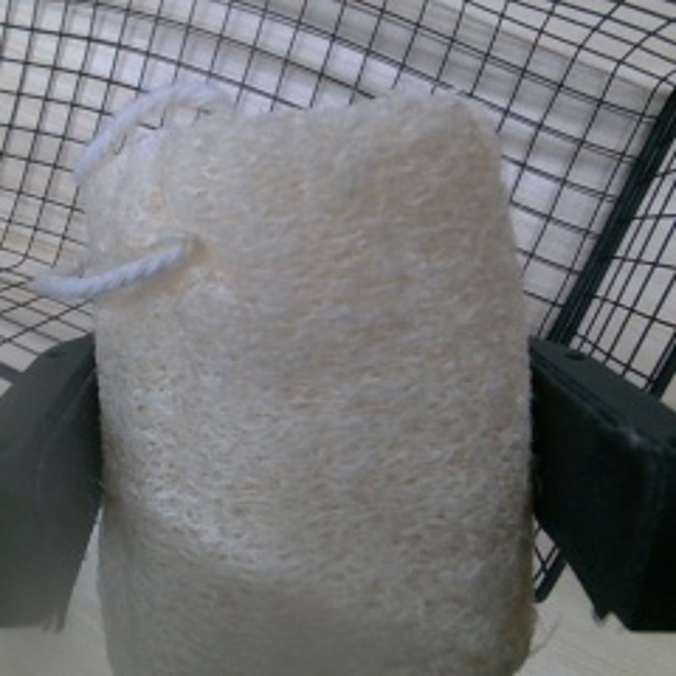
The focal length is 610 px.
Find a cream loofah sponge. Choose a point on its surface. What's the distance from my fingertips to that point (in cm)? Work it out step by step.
Where the fingertips would meet: at (300, 373), depth ≈ 11.2 cm
Cream loofah sponge: at (319, 392), depth ≈ 7.2 cm
Ahead = object depth - fingertip depth = 7.2 - 11.2 = -4.0 cm
Right of the fingertips ≈ -0.1 cm
Down from the fingertips ≈ 0.0 cm
Total distance = √(ahead² + right² + down²) = √((-4.0)² + (-0.1)² + 0.0²) = 4.0 cm
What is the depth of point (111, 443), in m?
0.081
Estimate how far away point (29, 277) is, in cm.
25.9
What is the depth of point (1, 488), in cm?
6.5
